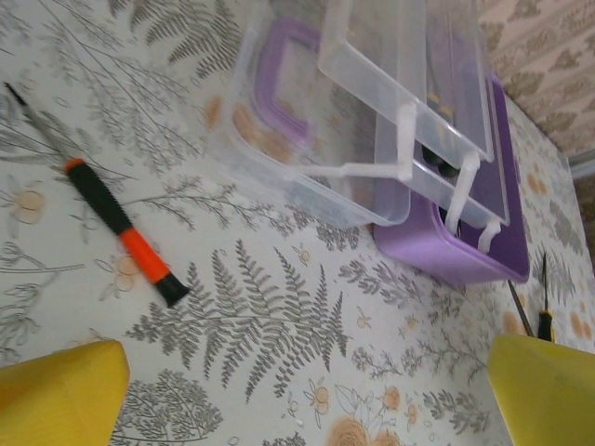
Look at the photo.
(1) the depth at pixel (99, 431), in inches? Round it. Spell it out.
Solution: three inches
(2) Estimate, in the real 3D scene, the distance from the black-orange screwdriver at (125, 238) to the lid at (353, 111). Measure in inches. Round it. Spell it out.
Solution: ten inches
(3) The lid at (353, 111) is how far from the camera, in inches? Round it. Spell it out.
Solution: fourteen inches
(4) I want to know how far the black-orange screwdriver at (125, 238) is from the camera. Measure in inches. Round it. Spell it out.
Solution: eight inches
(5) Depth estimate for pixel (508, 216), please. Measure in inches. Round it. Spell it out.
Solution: eleven inches
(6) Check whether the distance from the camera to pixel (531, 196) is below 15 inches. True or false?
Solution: false
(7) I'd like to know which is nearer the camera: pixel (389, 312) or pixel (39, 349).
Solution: pixel (39, 349)
